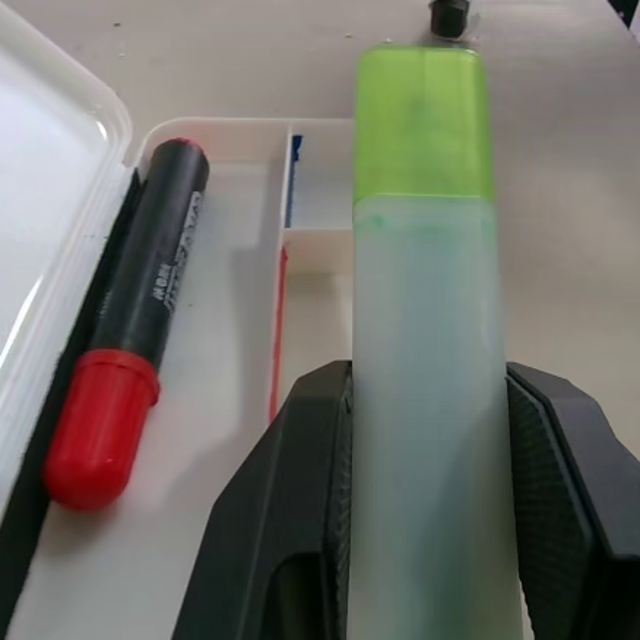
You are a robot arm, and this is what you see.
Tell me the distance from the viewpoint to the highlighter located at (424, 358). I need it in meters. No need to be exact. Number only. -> 0.09
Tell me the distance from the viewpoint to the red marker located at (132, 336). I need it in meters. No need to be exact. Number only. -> 0.14
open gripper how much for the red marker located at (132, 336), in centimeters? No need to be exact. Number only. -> 2
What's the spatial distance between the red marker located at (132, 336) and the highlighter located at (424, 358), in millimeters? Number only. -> 86
